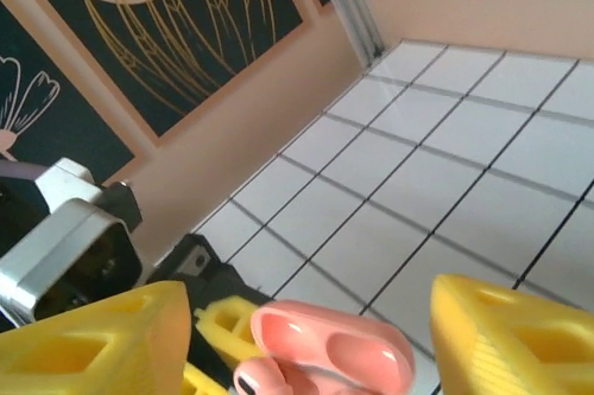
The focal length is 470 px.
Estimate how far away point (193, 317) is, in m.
0.192
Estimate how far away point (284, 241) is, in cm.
57.5
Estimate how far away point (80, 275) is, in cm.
15.7
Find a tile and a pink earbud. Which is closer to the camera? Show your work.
Tile: at (556, 153), depth: about 48.7 cm
Pink earbud: at (261, 384), depth: about 15.0 cm
Comparison: 15.0 < 48.7
Closer: pink earbud
